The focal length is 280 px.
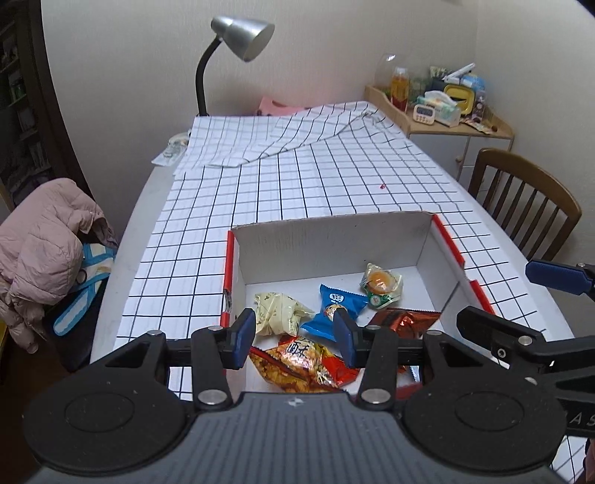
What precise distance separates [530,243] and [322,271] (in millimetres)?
951

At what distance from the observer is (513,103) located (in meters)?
0.797

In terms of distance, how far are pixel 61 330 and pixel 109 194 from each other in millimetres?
664

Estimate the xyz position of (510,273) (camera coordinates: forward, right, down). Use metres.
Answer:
(0.393, 0.392, 0.048)

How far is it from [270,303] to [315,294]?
3.13 inches

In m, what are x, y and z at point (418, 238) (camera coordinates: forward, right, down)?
(0.378, 0.181, -0.013)

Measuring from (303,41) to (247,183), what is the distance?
2.149ft

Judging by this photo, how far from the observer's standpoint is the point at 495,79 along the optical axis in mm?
832

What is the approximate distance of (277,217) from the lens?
524 mm

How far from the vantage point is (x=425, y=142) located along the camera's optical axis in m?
0.820

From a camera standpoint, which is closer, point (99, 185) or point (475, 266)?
point (475, 266)

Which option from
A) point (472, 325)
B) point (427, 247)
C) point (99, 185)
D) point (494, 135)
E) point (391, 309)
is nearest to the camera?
point (472, 325)

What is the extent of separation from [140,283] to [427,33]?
132.9cm

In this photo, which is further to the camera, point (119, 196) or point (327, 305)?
point (119, 196)

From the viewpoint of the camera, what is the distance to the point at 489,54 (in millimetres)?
799

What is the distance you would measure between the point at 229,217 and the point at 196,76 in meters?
0.527

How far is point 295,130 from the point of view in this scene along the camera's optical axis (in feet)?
2.657

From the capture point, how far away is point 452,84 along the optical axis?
0.856 m

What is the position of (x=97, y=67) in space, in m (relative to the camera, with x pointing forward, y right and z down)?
(0.679, -0.740, -0.672)

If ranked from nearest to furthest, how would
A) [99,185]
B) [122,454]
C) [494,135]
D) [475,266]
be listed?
[122,454] → [475,266] → [494,135] → [99,185]

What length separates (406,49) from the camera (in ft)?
2.837

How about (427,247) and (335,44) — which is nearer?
(427,247)

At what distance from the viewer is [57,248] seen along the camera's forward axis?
626mm
